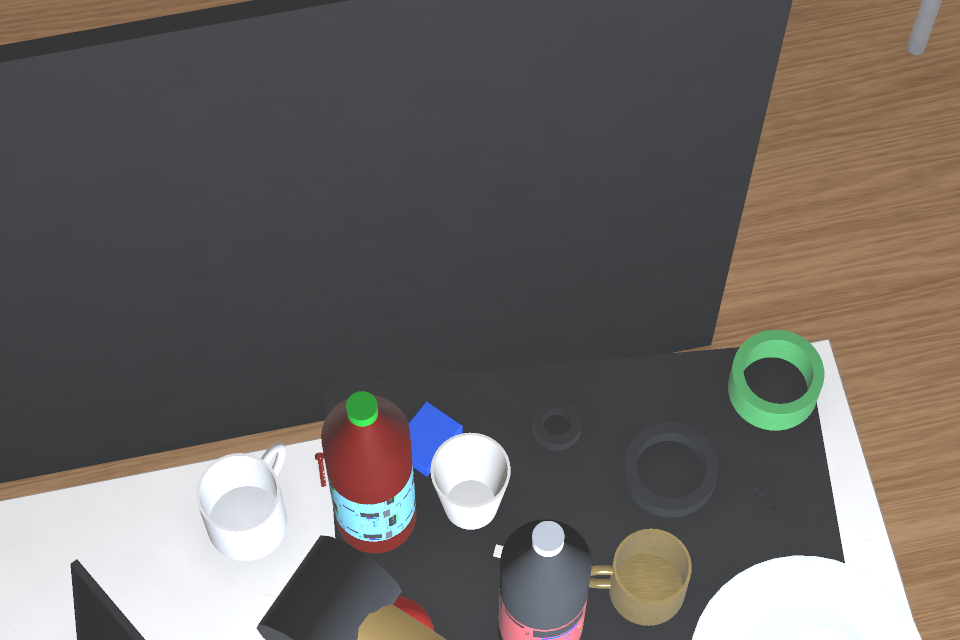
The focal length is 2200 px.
Which of the bottle seen at [543, 582] and the cup seen at [470, 478] is at the greater distance from the camera?
=> the cup
Guess how far the point at [633, 406] is from the lens.
=> about 2.43 m
In terms of distance from the camera, does the box seen at [430, 435] exceed the point at [443, 369]?
=> no
